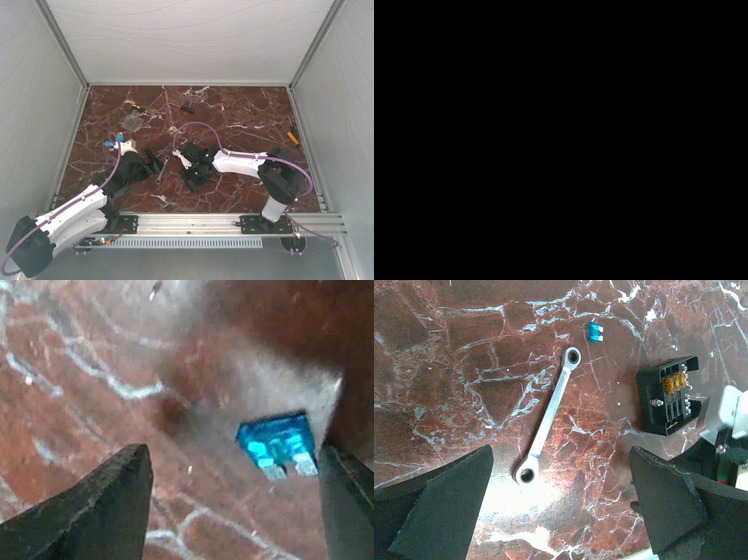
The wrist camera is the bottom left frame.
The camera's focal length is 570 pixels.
Query: How far should the jaws open to grab the small blue fuse at <276, 442> (cm)? Return JSON.
Result: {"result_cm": 1.8}
Query: What is the distance between the camera and the small blue fuse at <276, 442> (cm)? Return JSON.
Result: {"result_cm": 14.5}
